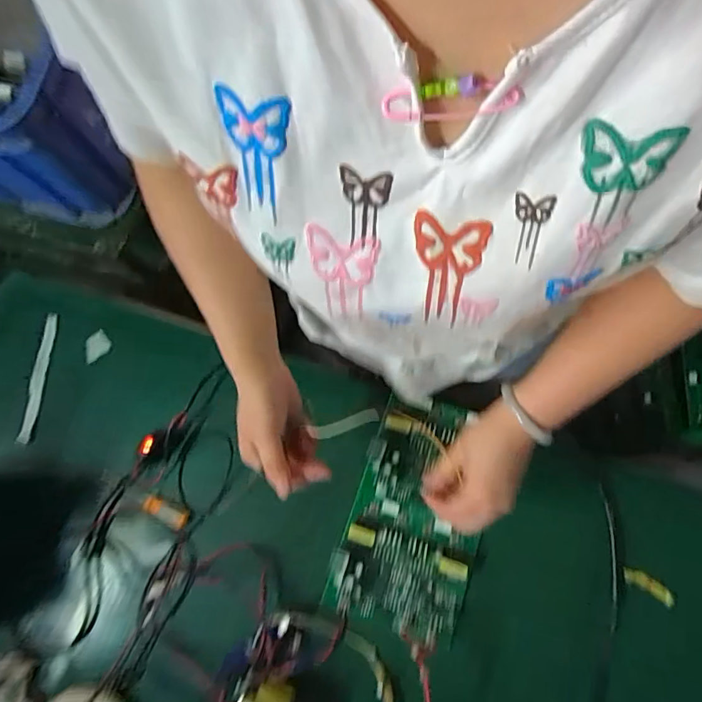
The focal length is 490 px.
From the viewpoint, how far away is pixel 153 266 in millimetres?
760

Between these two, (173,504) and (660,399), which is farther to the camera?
(660,399)

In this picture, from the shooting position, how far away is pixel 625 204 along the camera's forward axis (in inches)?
8.53

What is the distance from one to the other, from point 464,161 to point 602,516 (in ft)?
1.60

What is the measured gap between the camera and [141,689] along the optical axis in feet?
1.76

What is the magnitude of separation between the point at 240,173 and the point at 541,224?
160mm

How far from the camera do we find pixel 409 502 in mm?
573

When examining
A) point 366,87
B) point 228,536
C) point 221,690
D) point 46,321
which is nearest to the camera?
point 366,87

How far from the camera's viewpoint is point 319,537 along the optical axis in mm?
585

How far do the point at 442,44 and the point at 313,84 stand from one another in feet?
0.20

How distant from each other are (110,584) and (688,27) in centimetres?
68.6

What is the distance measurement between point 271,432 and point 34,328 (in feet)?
1.30

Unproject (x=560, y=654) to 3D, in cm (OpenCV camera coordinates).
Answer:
(23.2, 33.7, 52.3)

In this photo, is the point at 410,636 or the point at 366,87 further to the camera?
the point at 410,636

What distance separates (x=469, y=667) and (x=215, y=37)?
610 millimetres

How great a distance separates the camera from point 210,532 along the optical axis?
1.908 ft

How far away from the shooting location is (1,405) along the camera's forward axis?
2.028 ft

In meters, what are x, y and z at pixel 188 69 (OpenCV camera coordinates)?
(-0.077, -0.134, 0.244)

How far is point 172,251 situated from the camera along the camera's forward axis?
1.469 feet

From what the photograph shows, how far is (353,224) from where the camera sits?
0.910 ft

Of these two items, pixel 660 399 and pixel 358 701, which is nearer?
pixel 358 701

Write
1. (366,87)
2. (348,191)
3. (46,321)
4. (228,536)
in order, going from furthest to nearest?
(46,321) → (228,536) → (348,191) → (366,87)

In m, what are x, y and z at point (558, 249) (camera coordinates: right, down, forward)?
(0.104, -0.050, 0.243)
